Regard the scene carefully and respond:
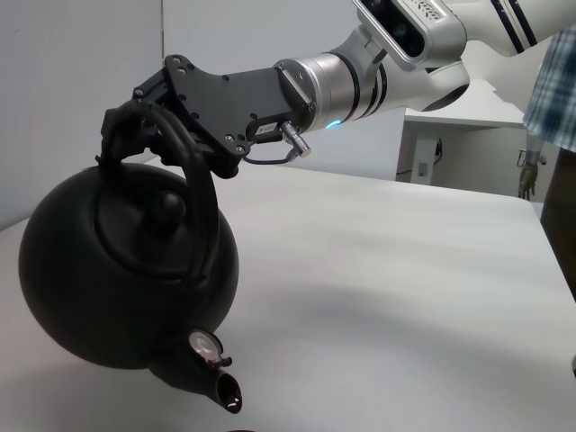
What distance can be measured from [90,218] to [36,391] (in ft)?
0.486

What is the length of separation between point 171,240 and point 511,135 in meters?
2.393

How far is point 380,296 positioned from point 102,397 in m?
0.266

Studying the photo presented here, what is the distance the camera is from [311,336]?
0.453m

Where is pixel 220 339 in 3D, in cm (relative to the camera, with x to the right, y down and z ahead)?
(-4.9, 9.8, 44.1)

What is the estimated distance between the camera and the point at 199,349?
0.294 metres

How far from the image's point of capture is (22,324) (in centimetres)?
44.6

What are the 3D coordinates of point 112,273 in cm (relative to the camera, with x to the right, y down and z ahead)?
(-9.1, 3.0, 29.5)

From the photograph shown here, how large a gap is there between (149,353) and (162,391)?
0.090m

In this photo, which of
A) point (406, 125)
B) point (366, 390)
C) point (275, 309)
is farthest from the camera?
point (406, 125)

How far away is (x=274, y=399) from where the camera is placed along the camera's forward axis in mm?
379

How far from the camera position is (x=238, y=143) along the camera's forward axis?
34.0 centimetres

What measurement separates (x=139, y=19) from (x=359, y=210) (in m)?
0.433

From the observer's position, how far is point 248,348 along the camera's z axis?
0.432m

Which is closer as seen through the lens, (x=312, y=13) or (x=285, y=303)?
(x=285, y=303)

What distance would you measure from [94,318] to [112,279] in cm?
2.2

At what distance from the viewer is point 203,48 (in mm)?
892

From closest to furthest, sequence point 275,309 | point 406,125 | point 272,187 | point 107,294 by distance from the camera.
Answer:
1. point 107,294
2. point 275,309
3. point 272,187
4. point 406,125

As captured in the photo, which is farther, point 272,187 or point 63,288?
point 272,187

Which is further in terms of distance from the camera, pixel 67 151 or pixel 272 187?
pixel 272 187

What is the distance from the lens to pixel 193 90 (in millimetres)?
334

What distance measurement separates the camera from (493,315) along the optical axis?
0.500m

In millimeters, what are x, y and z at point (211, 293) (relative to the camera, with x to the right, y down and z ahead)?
(-41, 45, 324)
